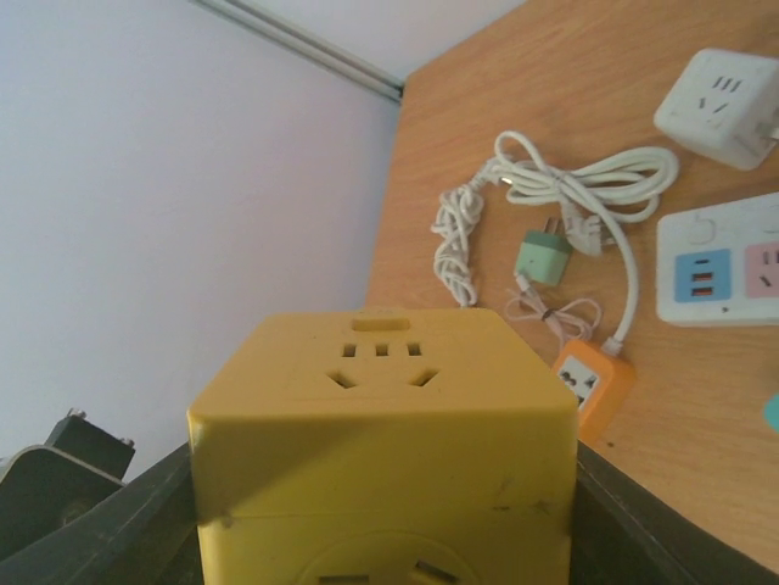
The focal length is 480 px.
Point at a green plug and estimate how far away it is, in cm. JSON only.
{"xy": [544, 250], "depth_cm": 43.5}
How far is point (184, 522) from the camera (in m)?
0.072
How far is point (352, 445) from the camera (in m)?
0.068
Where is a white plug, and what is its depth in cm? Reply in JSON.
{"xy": [718, 110], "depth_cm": 30.2}
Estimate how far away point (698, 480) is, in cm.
31.9
